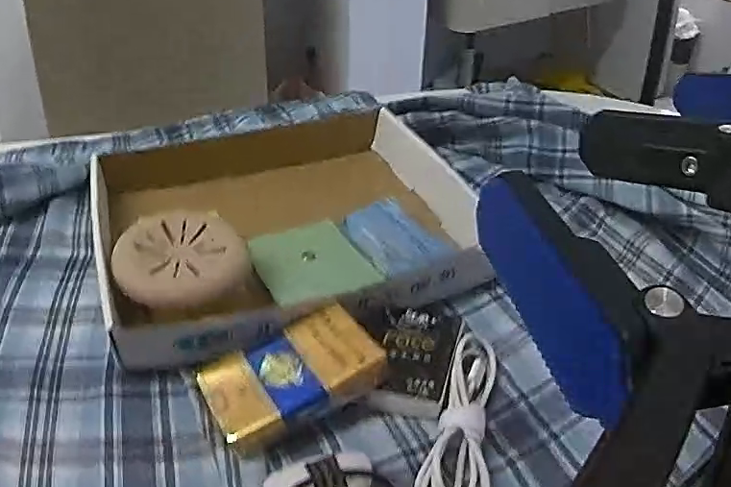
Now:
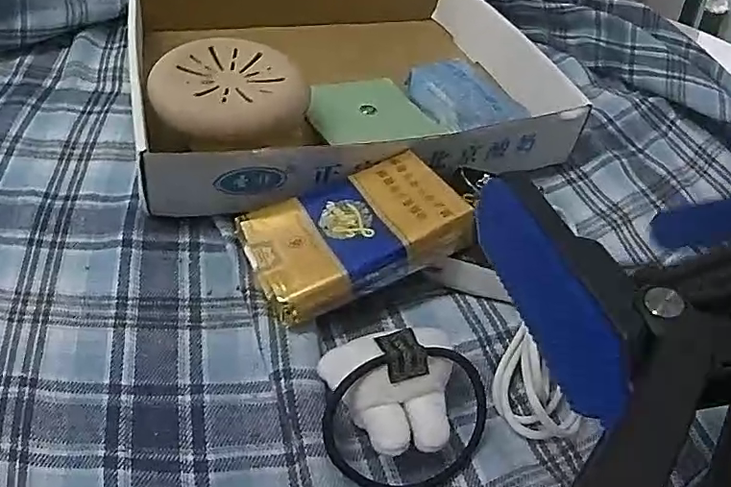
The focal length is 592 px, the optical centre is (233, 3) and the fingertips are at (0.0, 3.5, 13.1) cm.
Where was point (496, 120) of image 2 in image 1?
[419, 259]
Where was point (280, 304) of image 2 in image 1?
[229, 442]
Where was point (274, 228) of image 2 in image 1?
[223, 379]
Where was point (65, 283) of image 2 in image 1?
[63, 431]
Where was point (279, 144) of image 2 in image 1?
[223, 311]
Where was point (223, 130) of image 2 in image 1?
[176, 301]
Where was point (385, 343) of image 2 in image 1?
[313, 468]
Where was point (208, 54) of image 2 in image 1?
[161, 229]
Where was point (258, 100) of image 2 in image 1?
[204, 272]
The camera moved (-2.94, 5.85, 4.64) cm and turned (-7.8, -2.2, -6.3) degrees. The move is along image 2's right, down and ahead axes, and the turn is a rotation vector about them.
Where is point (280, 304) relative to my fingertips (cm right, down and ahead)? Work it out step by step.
In image 1: (229, 442)
Lens distortion: too large to triangulate
Estimated depth ≈ 19.1 cm
Right of the camera ≈ 1.7 cm
Down from the camera ≈ 10.7 cm
From the fingertips = (right, down, depth) − fingertips = (1.7, 10.7, 19.1) − (0.0, 3.5, 13.1) = (1.7, 7.2, 6.0) cm
Would the fingertips close on that exact spot? no
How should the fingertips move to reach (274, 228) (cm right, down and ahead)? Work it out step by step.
In image 1: (223, 379)
Lens distortion: too large to triangulate
Estimated depth ≈ 22.5 cm
Right of the camera ≈ 1.6 cm
Down from the camera ≈ 9.0 cm
From the fingertips = (right, down, depth) − fingertips = (1.6, 9.0, 22.5) − (0.0, 3.5, 13.1) = (1.6, 5.5, 9.4) cm
Would the fingertips close on that exact spot? no
